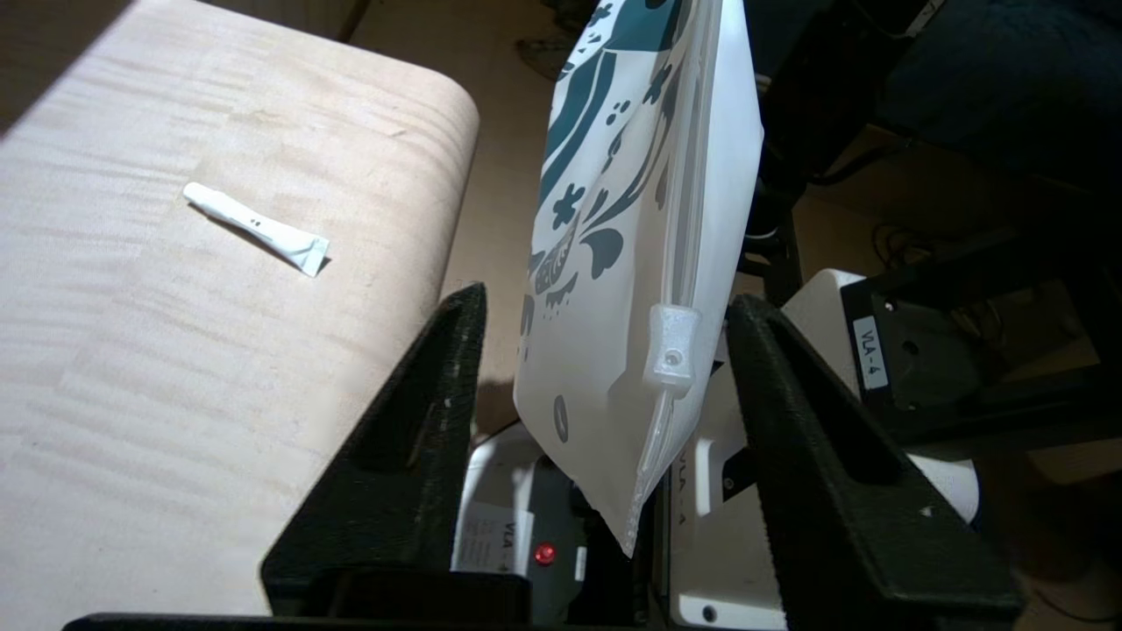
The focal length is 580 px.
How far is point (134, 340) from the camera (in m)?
0.24
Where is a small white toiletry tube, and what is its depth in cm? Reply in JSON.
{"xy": [254, 228], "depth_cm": 27.1}
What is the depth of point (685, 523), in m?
0.45
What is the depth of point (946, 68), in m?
1.23
